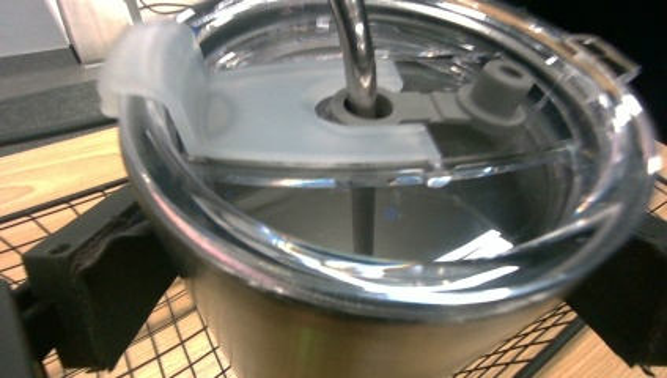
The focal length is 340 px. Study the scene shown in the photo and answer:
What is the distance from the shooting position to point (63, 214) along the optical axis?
0.244m

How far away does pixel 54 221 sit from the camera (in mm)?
241

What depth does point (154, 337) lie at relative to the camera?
198 millimetres

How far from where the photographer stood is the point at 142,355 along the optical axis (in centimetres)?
19.2
